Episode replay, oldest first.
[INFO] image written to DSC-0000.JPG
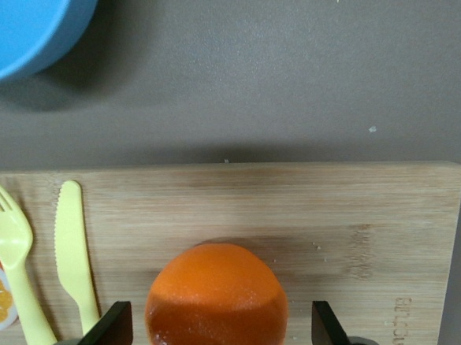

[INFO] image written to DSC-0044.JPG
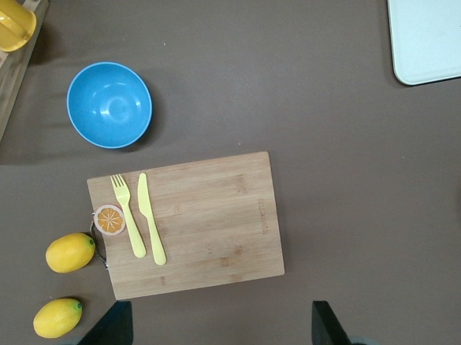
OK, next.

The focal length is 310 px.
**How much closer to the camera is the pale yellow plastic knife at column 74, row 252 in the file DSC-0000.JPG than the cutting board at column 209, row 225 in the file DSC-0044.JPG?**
14.8 inches

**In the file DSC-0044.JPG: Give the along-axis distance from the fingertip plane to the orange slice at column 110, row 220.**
15.2 inches

